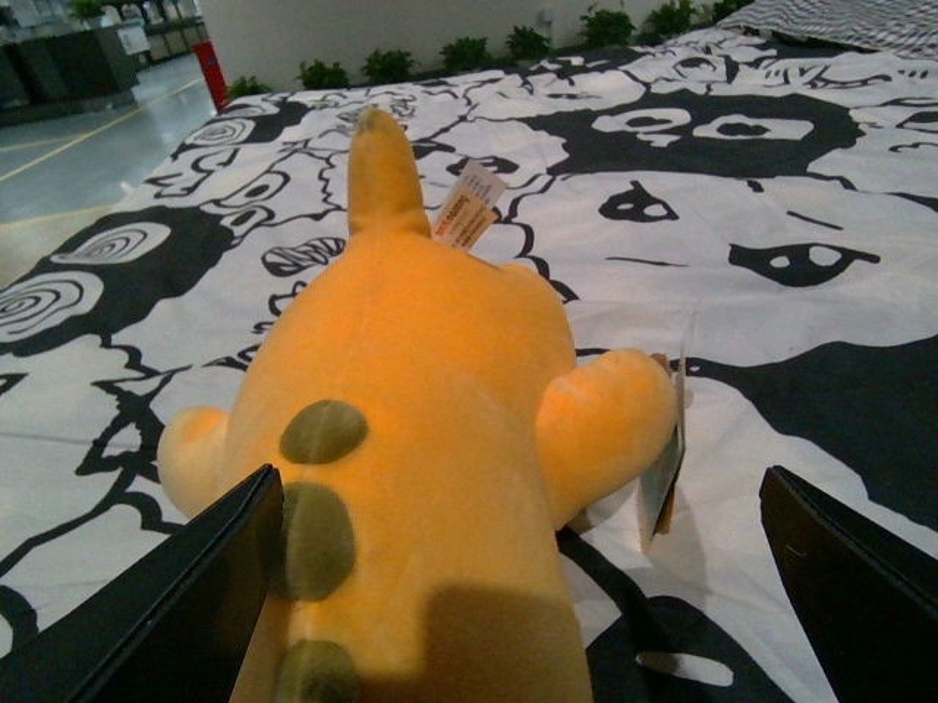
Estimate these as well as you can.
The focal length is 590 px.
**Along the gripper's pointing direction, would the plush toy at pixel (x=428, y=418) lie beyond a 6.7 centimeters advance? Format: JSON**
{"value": false}

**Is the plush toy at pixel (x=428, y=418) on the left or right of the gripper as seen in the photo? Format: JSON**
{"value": "left"}

